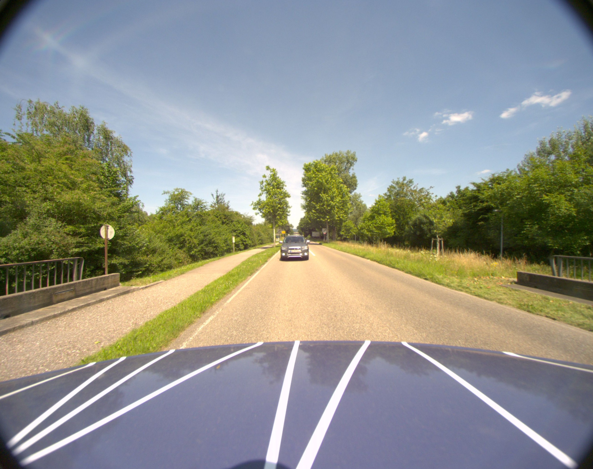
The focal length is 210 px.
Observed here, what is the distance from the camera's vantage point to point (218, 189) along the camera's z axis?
96.8 ft

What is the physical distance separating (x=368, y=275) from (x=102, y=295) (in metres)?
8.93

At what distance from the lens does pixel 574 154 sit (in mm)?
13019

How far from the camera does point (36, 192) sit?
6609mm

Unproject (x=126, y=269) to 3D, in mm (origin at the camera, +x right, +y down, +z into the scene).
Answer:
(-7565, 1448, 9214)

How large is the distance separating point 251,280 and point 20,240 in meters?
6.52

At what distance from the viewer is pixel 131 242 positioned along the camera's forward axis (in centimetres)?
903

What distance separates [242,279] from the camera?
305 inches

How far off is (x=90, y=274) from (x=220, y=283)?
478 cm

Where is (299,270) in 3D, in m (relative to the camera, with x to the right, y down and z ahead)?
(0.07, 1.60, 9.90)

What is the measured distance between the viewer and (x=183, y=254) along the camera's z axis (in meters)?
14.2

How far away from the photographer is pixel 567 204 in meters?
13.6

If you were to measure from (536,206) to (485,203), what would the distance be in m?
5.63

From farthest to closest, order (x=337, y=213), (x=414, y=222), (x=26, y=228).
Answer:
1. (x=337, y=213)
2. (x=414, y=222)
3. (x=26, y=228)

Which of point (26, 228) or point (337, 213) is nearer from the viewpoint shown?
point (26, 228)

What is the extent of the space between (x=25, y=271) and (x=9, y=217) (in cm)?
293

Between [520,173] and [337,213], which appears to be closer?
[520,173]

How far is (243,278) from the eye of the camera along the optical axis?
8.04 metres

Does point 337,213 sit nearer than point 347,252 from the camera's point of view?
No

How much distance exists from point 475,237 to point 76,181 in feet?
98.2

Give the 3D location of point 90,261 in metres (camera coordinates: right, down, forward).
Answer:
(-7.64, 0.89, 7.66)

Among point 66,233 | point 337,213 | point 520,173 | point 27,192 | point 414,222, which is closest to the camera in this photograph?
point 66,233

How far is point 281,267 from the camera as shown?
11131 millimetres
